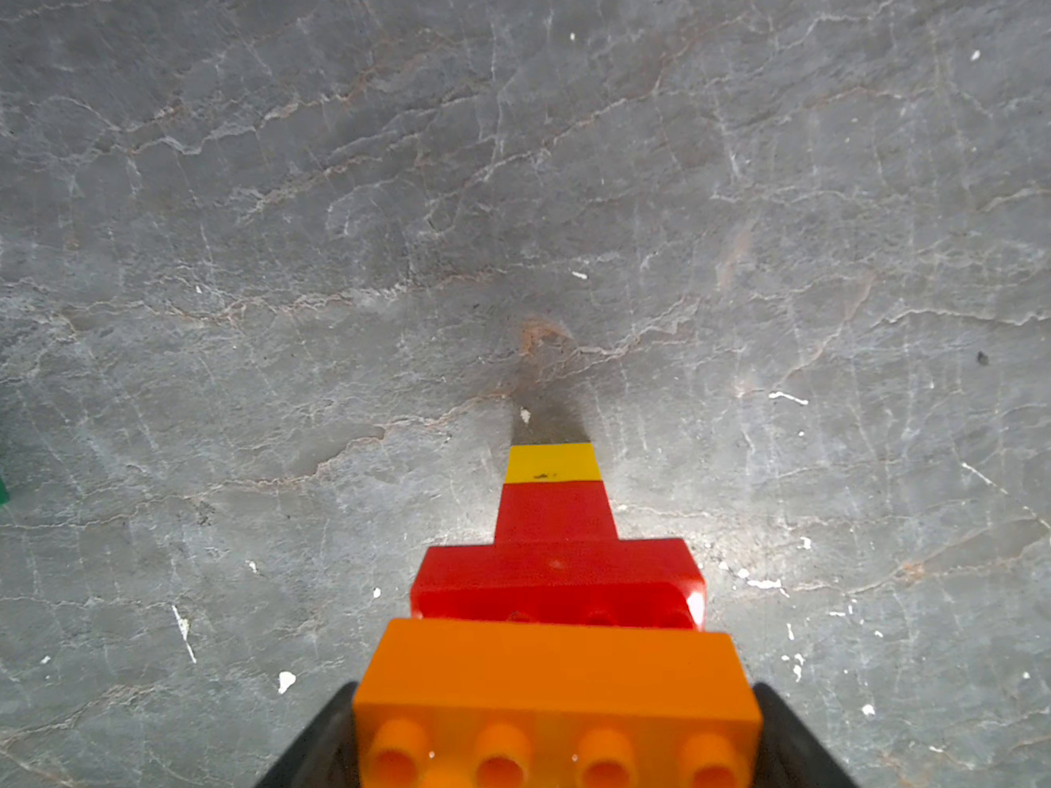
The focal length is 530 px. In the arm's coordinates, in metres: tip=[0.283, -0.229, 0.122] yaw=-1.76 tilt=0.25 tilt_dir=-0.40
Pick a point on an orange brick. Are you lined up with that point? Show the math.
Orange brick: pixel (555, 662)
Where the gripper would land: (556, 702)
Gap right in the picture ≈ 0.000 m
Gap up in the picture ≈ 0.010 m
Picture right, in the arm's axes = (cos(yaw), sin(yaw)) = (cos(-1.76), sin(-1.76)) = (-0.188, -0.982)
Picture up, in the arm's axes = (-sin(yaw), cos(yaw)) = (0.982, -0.188)
Move = gap right × picture right + gap up × picture up = 0.000 × (-0.188, -0.982) + 0.010 × (0.982, -0.188) = (0.010, -0.002) m
Target = tip + move = (0.283, -0.229) + (0.010, -0.002) = (0.293, -0.231) m
Length of the move = √(0.010² + (-0.002)²) = 0.010 m
Lined up (within 0.02 m)? 0.010 < 0.02, so yes
